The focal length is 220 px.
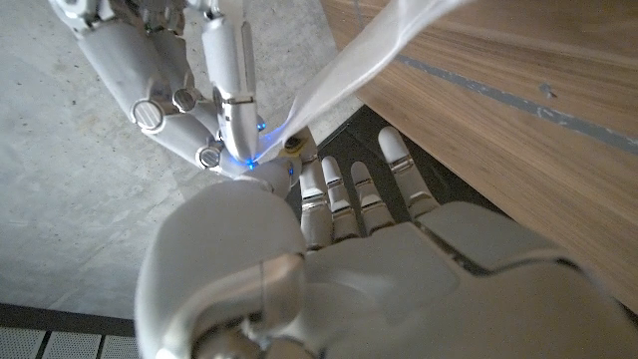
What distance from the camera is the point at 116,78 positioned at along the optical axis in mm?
100

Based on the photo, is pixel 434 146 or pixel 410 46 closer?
pixel 410 46

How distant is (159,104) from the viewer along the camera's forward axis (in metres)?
0.11

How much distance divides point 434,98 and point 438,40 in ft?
0.38

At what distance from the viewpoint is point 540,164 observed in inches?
12.90

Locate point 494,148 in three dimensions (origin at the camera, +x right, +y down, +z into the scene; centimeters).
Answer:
(31.6, -6.0, 38.8)

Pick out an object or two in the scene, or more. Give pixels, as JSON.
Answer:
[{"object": "strip", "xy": [348, 69]}]

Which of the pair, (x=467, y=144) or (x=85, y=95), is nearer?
(x=467, y=144)

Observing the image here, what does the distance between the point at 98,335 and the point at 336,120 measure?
1.39m

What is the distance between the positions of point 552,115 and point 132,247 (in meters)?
1.27

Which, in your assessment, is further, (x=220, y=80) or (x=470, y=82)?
(x=470, y=82)

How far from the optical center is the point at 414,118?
579mm

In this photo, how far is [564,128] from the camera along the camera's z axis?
271 millimetres

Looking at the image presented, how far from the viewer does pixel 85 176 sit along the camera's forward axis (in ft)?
2.34

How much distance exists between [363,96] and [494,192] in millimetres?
516

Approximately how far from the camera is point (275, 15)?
0.66 meters

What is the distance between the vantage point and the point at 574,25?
211 mm

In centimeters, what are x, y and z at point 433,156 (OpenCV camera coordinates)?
(32.5, -7.3, 60.7)
